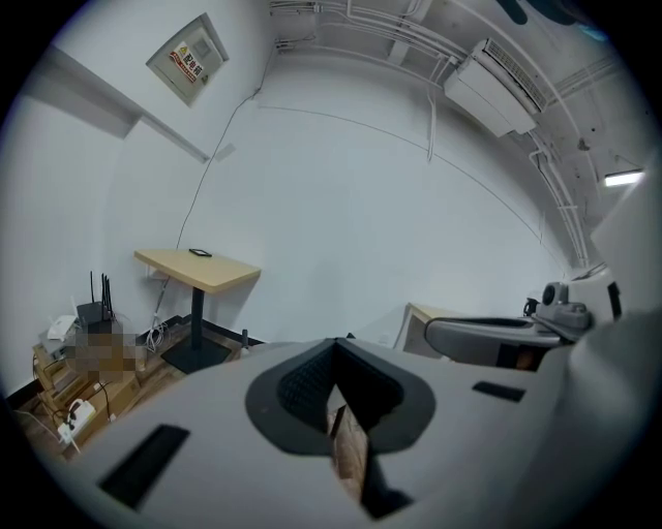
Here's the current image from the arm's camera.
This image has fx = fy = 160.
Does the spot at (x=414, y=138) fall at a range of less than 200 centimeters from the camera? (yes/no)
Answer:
yes
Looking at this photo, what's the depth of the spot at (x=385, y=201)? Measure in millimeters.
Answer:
1043 millimeters
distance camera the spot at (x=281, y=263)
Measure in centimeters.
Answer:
104.3 centimeters
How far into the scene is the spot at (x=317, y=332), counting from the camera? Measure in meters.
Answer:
1.119 meters
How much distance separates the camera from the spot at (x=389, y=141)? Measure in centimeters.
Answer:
98.8 centimeters
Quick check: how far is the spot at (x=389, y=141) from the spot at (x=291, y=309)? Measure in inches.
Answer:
58.9 inches
